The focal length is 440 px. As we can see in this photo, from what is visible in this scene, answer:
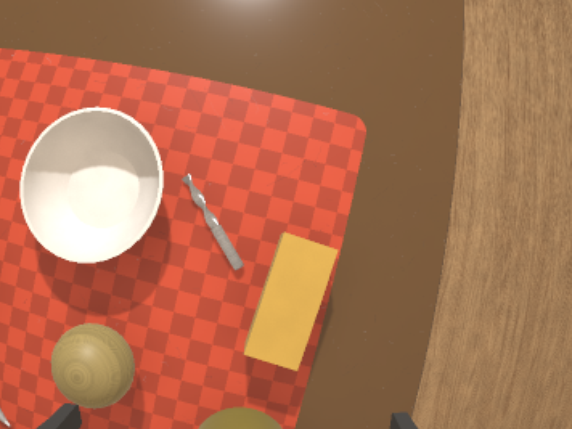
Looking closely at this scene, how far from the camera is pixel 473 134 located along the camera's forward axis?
50.45 inches

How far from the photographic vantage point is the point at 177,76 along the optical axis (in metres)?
0.362

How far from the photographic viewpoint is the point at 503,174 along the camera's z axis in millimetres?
1278

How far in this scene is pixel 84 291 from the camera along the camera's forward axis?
1.121 feet

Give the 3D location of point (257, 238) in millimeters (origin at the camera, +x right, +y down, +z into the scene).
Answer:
(-23, 19, 355)

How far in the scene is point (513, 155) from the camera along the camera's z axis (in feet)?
4.221

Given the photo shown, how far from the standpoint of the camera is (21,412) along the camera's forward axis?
327 mm

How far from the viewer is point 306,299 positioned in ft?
1.021

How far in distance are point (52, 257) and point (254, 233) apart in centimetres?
17.6

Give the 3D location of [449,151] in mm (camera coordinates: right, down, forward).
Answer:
(144, -56, 373)

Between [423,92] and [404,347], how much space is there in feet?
0.737

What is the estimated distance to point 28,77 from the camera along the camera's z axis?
0.353m

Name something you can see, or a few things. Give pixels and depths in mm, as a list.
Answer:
- ball (92, 365): 276 mm
- block (290, 301): 310 mm
- bowl (92, 185): 346 mm
